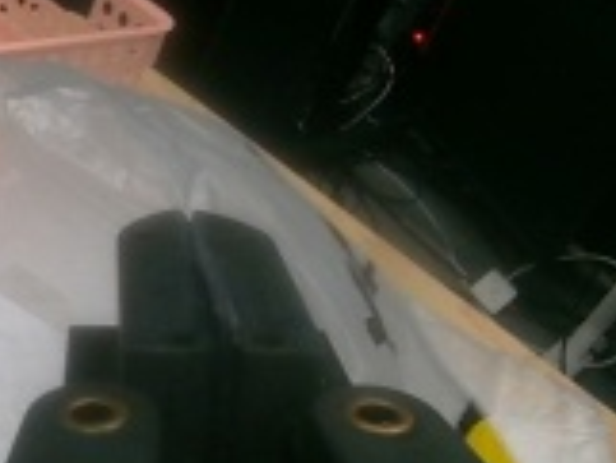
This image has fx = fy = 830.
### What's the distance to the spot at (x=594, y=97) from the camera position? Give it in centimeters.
approx. 178.1 centimeters

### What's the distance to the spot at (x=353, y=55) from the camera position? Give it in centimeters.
approx. 192.6 centimeters

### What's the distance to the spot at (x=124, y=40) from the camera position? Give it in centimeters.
approx. 43.2 centimeters

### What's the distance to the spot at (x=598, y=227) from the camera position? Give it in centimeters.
approx. 178.1 centimeters

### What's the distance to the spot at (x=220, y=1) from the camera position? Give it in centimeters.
approx. 150.3 centimeters

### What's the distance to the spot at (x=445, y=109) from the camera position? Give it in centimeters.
approx. 208.7 centimeters

